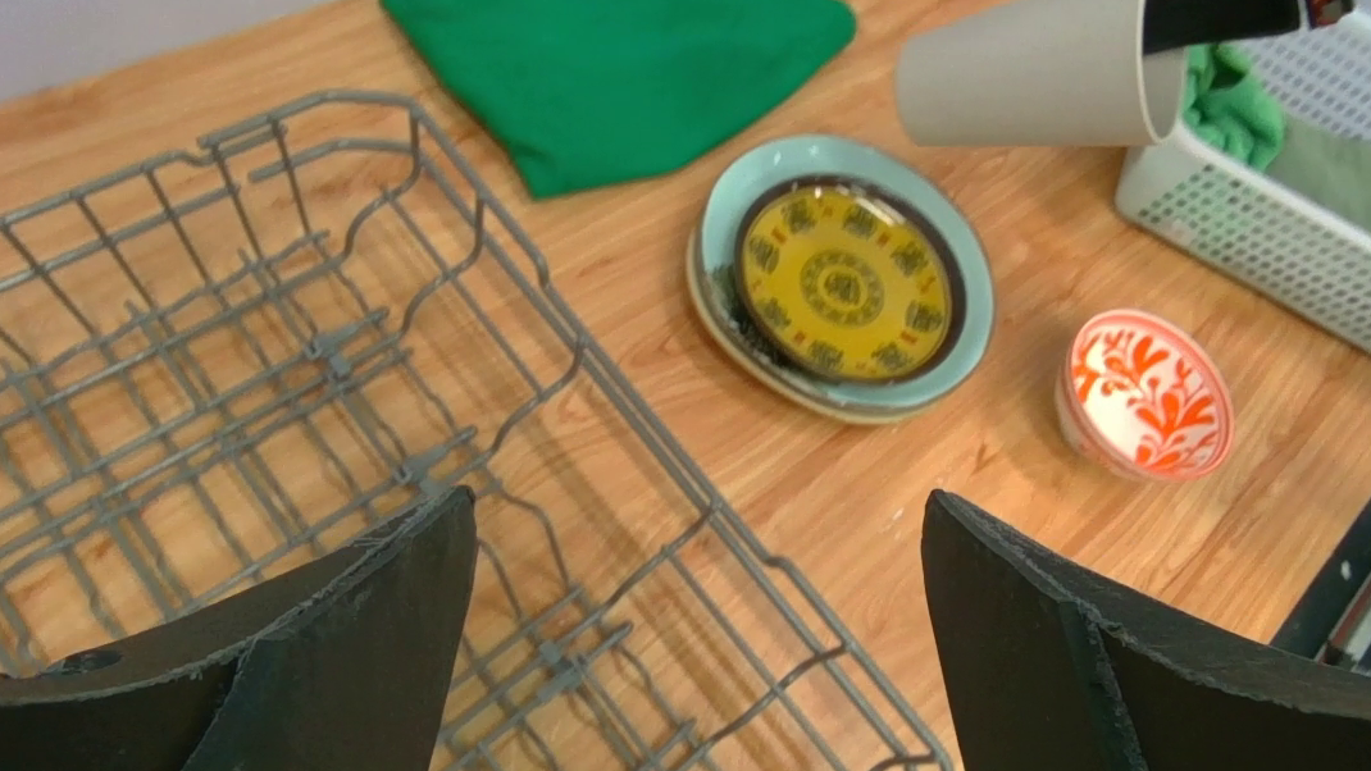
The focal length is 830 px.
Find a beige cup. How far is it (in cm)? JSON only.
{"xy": [1030, 74], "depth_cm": 40.2}
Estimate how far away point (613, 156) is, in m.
0.53
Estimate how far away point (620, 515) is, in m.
0.45
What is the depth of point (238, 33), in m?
0.52
